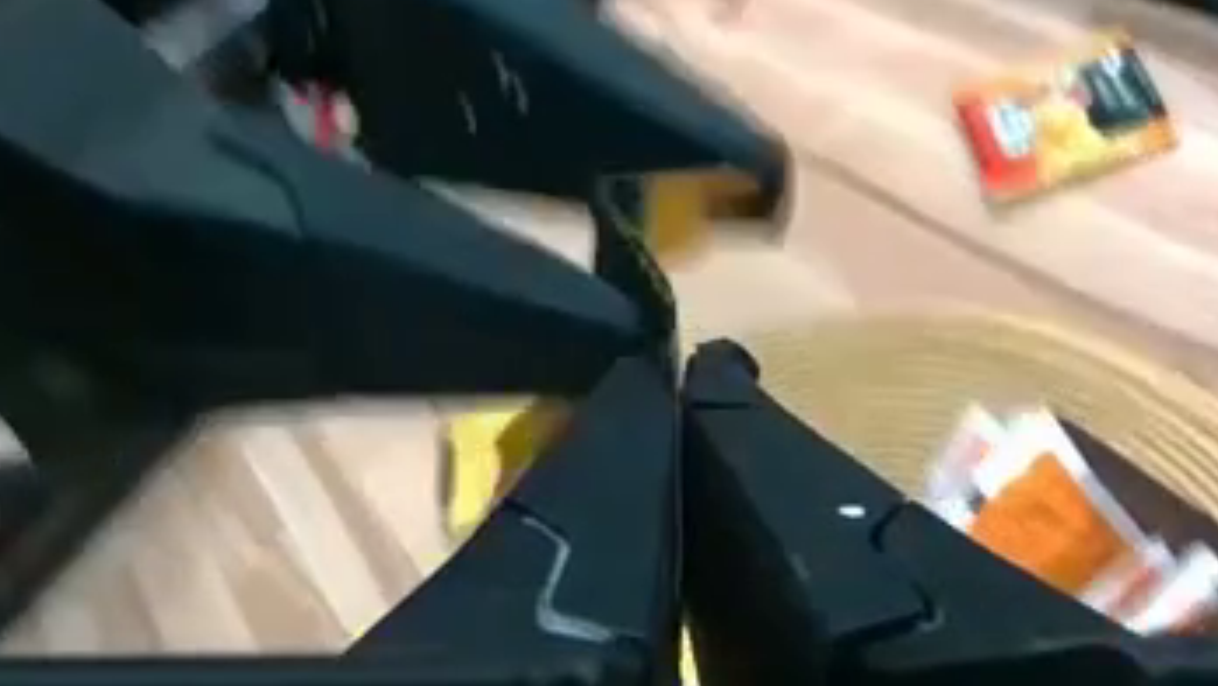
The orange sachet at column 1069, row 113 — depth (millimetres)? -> 479
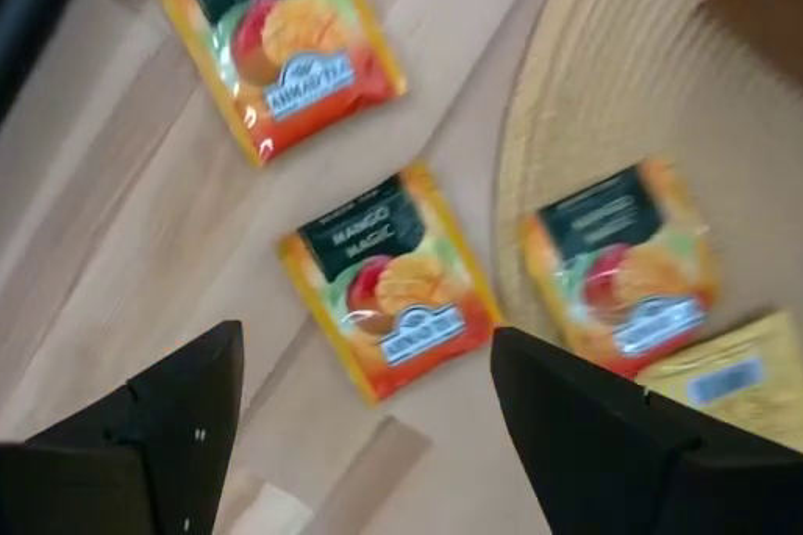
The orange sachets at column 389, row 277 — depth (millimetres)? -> 193
